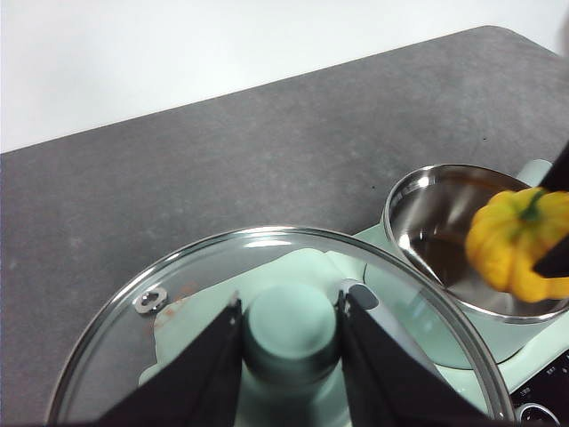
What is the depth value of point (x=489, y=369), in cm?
The depth is 14.7 centimetres.
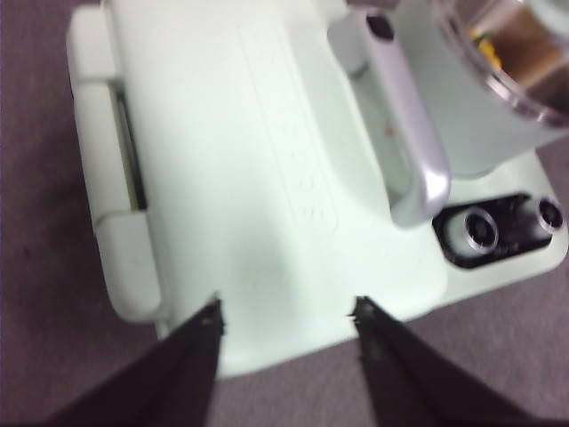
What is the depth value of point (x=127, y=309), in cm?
The depth is 18.9 centimetres.
